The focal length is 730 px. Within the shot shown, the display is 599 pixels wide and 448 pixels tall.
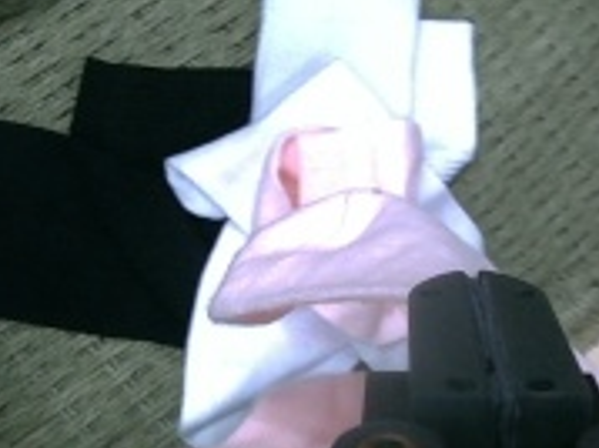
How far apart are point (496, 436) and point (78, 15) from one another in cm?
31.6

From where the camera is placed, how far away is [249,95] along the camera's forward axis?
1.109ft

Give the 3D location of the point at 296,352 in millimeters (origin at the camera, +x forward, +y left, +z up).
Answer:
(302, 1, -54)

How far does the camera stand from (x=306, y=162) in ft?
0.942

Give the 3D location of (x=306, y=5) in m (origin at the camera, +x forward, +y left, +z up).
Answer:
(0.338, -0.005, 0.097)

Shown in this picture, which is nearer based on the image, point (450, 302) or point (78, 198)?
point (450, 302)

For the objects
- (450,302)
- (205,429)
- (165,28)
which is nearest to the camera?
(450,302)

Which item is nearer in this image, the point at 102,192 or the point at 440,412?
the point at 440,412

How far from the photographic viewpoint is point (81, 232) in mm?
317

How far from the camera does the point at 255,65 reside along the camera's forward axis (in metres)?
0.336

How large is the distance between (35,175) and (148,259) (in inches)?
2.29

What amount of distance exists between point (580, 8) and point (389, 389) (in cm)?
32.8

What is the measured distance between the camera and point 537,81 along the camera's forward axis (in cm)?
35.4

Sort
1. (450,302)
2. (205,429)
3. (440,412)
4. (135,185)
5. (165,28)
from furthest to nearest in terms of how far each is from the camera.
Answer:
(165,28)
(135,185)
(205,429)
(450,302)
(440,412)

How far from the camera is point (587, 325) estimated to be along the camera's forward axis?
22.5cm

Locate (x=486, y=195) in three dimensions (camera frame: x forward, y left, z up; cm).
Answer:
(34.3, -9.1, 1.4)

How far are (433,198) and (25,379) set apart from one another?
19.1 centimetres

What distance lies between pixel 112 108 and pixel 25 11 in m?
0.060

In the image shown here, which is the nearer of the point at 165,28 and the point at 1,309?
the point at 1,309

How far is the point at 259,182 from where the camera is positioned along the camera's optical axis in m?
0.309

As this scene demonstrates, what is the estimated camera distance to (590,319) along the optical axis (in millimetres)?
228

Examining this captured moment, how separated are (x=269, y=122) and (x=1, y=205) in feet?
0.376

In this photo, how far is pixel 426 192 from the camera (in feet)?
1.050
